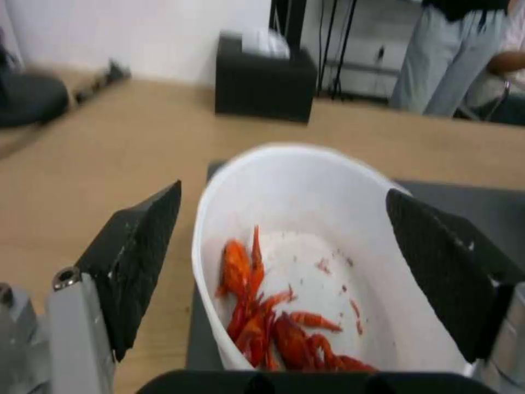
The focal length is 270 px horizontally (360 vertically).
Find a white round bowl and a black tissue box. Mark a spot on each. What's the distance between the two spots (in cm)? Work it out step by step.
White round bowl: at (314, 200), depth ≈ 33.6 cm
Black tissue box: at (256, 85), depth ≈ 52.2 cm
Gap across the image ≈ 18.5 cm
Depth gap = 52.2 − 33.6 = 18.6 cm
Total distance = √(gap across the image² + depth gap²) = √(18.5² + 18.6²) = 26.2 cm
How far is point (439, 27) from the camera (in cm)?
123.6
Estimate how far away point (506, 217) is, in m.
0.453
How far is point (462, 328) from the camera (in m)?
0.085
